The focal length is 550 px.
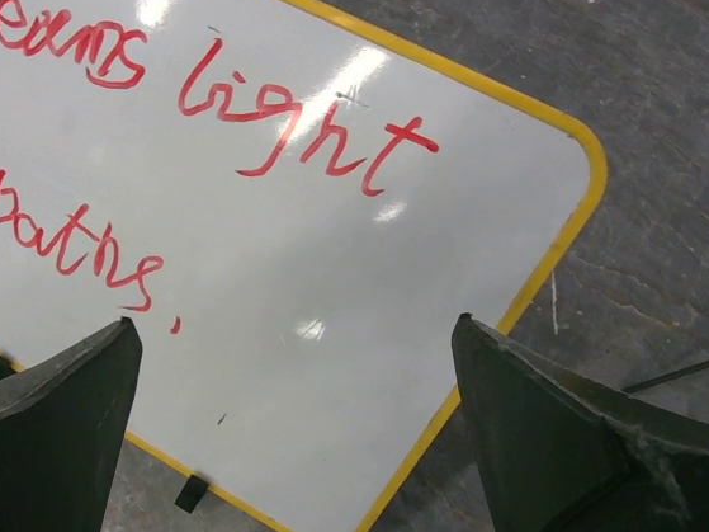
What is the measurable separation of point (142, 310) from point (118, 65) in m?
0.129

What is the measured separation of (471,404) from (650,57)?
43.7cm

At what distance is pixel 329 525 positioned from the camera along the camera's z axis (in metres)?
0.317

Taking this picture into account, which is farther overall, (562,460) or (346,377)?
(346,377)

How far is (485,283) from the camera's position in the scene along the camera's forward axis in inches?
9.66

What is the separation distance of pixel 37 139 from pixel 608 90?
0.416 m

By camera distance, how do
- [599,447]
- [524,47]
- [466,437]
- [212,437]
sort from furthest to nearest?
[524,47], [466,437], [212,437], [599,447]

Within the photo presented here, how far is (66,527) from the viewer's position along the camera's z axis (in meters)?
0.095

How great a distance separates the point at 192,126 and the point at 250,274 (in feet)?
0.252

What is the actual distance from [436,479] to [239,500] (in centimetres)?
13.1

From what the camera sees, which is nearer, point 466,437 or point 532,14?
point 466,437

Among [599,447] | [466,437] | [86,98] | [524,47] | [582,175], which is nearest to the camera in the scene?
[599,447]

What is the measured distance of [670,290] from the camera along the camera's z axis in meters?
0.415

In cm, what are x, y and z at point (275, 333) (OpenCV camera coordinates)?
(-4.1, 3.5, 28.1)

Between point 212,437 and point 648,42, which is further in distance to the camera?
point 648,42

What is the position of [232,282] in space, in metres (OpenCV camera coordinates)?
(-0.063, 0.009, 0.277)

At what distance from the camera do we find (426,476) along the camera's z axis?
0.370 metres

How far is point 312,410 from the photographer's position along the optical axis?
292mm

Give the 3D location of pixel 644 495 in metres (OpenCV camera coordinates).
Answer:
(0.035, 0.028, 0.069)

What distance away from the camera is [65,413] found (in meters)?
0.094

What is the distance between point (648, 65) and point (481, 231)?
32.6 centimetres

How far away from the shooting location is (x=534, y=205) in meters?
0.229

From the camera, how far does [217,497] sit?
0.353m
